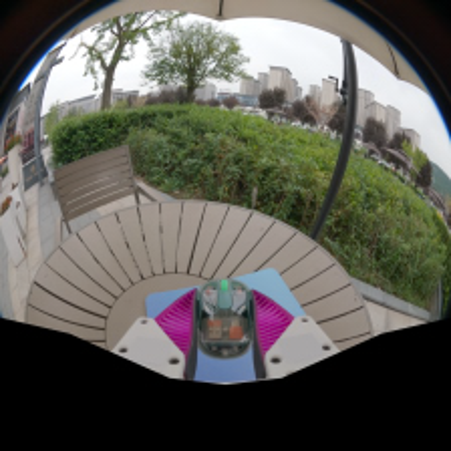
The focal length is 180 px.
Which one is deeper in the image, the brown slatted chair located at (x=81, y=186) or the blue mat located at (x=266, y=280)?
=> the brown slatted chair
